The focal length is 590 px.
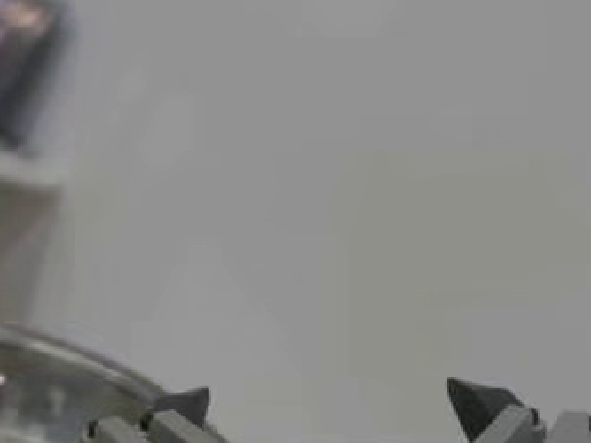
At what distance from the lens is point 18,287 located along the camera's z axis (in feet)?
3.09

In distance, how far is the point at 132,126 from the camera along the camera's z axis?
0.86 meters

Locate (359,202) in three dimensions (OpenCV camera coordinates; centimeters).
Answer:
(6.7, -1.9, 61.5)

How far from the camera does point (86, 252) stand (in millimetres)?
860

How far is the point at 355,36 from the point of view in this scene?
0.67 m

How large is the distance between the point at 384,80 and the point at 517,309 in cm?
28.1

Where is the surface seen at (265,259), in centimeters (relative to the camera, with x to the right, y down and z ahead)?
(-3.4, 4.4, 66.9)

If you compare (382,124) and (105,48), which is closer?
(382,124)

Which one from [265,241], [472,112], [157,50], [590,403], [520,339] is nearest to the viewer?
[590,403]

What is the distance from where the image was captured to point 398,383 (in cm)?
54.3

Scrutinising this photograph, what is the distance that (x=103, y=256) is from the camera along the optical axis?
0.84 m

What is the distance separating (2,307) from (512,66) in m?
0.84

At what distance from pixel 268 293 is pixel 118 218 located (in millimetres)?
299

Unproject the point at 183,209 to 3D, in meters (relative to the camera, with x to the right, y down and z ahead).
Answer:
(-0.145, -0.014, 0.764)

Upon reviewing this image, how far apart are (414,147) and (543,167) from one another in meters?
0.13

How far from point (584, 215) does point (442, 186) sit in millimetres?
131

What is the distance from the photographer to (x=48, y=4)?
103.3 centimetres

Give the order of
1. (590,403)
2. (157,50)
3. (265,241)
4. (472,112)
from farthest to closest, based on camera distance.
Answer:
(157,50) > (265,241) > (472,112) > (590,403)

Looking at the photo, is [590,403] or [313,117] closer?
[590,403]

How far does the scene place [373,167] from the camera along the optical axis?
2.019ft

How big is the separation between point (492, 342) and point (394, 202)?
169 mm

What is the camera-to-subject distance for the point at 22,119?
3.441ft

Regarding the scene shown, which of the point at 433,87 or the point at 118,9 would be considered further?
the point at 118,9
